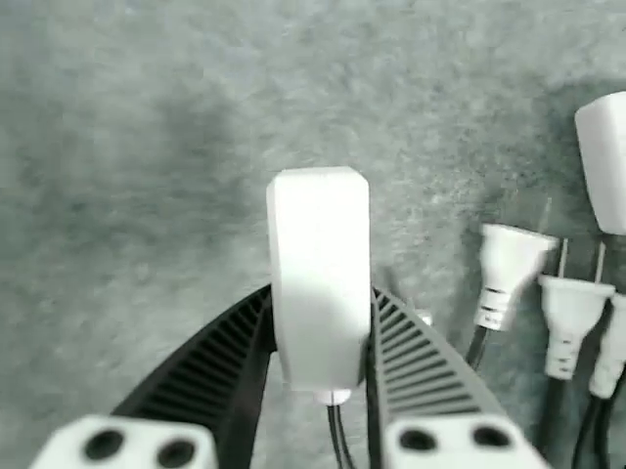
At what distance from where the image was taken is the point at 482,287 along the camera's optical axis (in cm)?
17.1

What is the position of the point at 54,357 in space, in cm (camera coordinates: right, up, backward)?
(-10.6, -5.0, -18.2)

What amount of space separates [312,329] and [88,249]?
114 millimetres

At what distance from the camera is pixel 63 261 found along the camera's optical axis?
7.01 inches

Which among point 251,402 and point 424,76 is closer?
point 251,402

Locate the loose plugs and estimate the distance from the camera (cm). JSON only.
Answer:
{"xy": [511, 261], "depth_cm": 16.4}

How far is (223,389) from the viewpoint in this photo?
0.09 metres

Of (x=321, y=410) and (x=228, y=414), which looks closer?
(x=228, y=414)

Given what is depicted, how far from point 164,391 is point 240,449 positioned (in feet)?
0.06

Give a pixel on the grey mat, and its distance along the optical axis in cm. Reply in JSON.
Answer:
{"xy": [126, 148], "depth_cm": 17.2}

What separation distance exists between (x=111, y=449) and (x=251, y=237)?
10.8 cm

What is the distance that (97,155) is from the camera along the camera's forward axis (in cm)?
17.3

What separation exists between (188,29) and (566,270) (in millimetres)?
170

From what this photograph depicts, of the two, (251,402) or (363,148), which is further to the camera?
(363,148)

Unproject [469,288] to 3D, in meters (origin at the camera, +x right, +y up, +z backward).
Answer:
(0.061, -0.020, -0.171)

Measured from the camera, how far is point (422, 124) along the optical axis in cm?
16.7

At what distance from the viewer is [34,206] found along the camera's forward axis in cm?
17.6

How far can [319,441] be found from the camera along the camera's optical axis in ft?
0.59

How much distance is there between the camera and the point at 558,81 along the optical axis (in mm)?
163

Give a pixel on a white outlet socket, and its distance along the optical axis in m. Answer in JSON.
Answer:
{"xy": [319, 234], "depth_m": 0.102}
